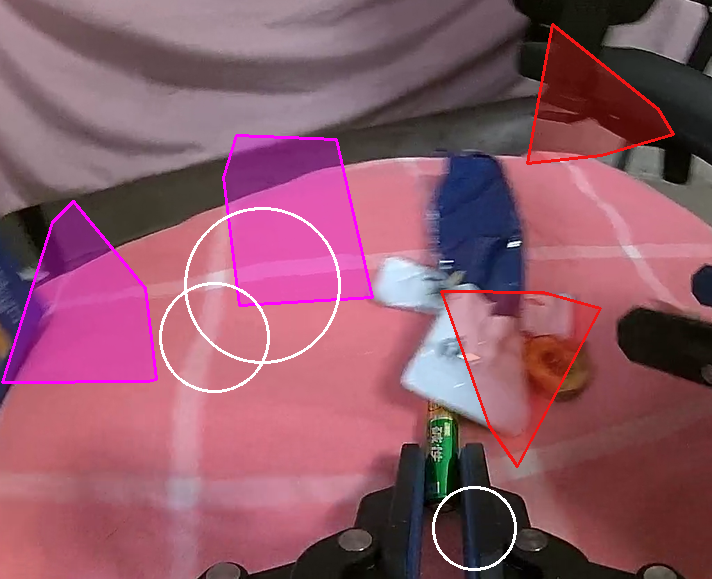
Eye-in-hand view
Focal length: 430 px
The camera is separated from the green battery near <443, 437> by 0.12 m.
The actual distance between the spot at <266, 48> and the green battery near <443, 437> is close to 0.86 m.
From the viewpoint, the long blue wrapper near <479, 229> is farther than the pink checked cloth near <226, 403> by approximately 0.03 m.
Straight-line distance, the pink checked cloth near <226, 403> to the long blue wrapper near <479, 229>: 0.12 m.
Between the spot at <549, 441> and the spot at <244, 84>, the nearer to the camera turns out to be the spot at <549, 441>.
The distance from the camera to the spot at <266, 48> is 0.75 m.
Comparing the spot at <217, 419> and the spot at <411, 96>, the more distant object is the spot at <411, 96>.
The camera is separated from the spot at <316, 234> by 0.20 m.
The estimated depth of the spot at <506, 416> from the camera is 0.12 m.
